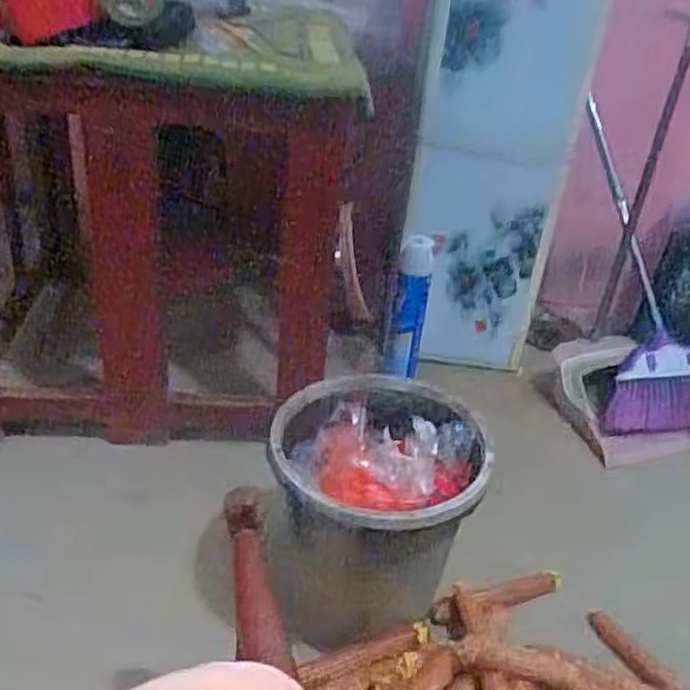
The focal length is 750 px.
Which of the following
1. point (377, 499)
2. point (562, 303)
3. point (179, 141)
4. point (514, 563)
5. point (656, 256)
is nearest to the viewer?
point (377, 499)

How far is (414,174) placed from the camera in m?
1.447

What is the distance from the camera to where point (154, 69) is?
1.007m

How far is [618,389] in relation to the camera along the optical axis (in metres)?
1.508

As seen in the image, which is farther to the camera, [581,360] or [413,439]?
[581,360]

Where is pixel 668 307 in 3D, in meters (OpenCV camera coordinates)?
(0.706, -0.081, 1.629)

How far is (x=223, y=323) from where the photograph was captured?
155.7 centimetres

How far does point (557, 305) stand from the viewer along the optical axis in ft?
5.953

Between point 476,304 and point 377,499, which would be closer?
point 377,499

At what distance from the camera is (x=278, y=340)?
158.9 centimetres

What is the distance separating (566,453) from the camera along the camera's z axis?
5.016ft

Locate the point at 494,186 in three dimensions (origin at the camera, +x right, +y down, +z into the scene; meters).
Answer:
(0.298, -0.317, 1.493)

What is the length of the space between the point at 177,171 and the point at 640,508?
1060 mm

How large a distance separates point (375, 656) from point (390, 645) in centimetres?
2.2

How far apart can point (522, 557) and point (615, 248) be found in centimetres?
71.9

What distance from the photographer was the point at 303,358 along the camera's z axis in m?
1.601

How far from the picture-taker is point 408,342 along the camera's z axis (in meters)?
1.460

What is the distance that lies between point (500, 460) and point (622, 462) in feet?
0.787

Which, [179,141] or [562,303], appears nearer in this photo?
[179,141]

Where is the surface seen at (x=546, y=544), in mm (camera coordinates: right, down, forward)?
(396, 392, 1472)

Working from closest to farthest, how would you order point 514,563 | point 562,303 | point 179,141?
1. point 179,141
2. point 514,563
3. point 562,303

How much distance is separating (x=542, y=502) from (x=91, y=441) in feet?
2.865
